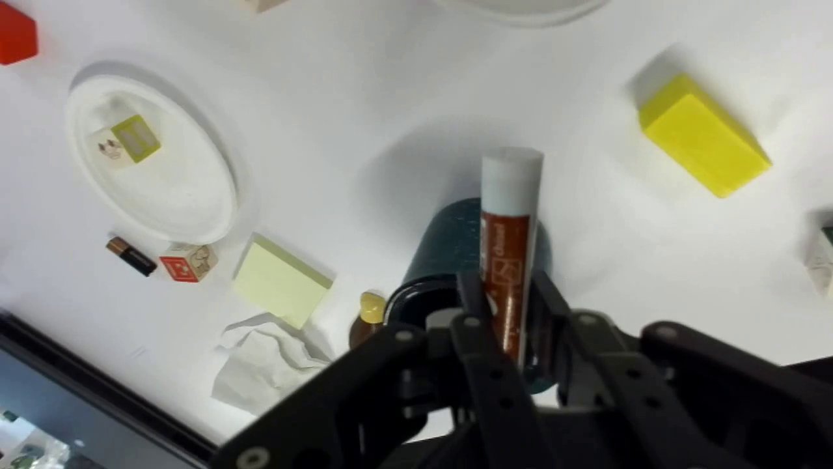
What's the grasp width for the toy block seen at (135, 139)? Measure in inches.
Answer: Maybe 1.7 in.
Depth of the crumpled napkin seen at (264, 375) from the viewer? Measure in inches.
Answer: Its depth is about 20.7 in.
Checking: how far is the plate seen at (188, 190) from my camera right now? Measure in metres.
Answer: I'd say 0.406 m.
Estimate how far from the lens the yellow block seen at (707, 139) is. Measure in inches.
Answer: 9.5 in from the camera.
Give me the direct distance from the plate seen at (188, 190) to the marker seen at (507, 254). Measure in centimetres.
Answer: My estimate is 34.5 cm.
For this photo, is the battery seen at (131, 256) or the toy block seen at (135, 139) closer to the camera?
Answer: Should be the toy block.
